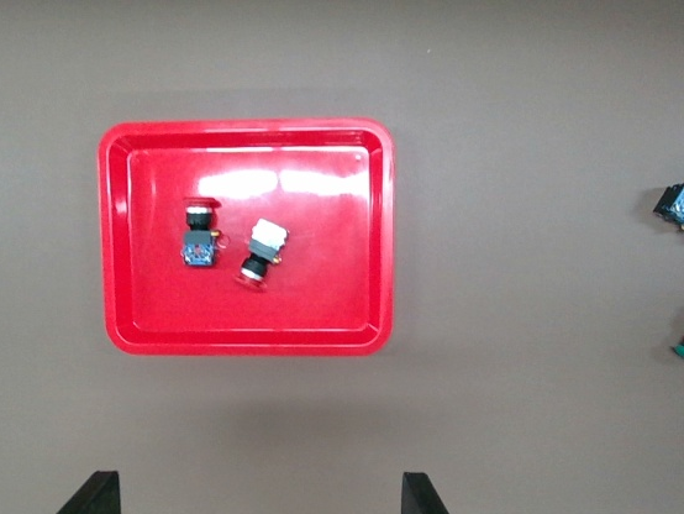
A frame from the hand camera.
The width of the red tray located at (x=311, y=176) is 0.331 metres.
